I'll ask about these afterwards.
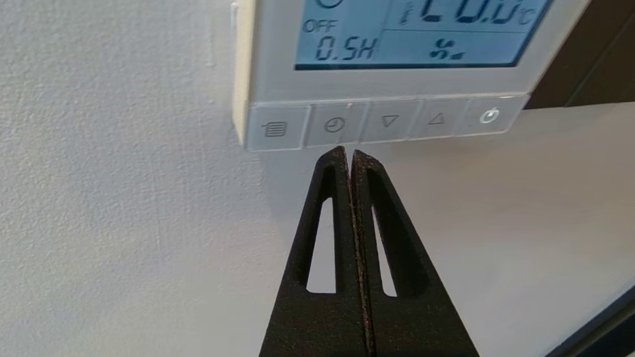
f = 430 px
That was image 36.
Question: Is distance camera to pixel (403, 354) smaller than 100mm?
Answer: Yes.

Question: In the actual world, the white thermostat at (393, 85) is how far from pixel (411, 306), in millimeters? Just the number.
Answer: 57

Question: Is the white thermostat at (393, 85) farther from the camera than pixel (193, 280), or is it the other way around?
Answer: pixel (193, 280)

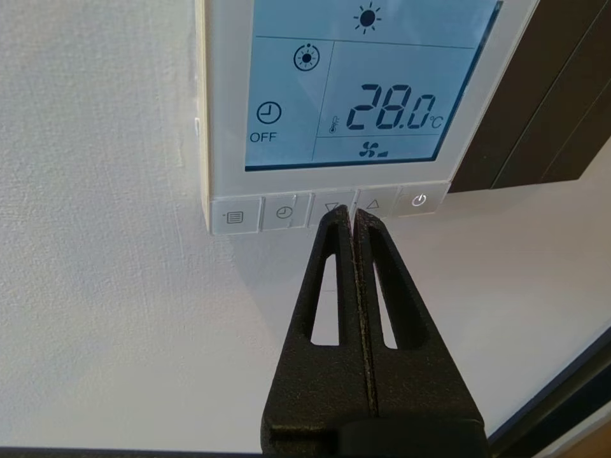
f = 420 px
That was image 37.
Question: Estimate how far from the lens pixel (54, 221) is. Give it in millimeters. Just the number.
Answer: 132

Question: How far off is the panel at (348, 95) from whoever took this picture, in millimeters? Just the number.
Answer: 114

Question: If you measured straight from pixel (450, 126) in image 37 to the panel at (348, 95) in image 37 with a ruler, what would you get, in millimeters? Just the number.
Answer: 38

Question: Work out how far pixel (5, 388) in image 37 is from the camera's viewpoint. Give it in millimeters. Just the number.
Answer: 178

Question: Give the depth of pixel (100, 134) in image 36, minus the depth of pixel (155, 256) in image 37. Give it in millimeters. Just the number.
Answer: -39

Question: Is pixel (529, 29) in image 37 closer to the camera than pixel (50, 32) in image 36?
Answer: No.

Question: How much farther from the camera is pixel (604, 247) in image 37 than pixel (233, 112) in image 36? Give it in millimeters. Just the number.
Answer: 155

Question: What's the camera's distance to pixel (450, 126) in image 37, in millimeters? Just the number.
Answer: 131

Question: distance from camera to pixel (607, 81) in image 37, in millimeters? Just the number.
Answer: 147

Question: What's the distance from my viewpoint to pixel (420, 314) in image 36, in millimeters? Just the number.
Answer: 84

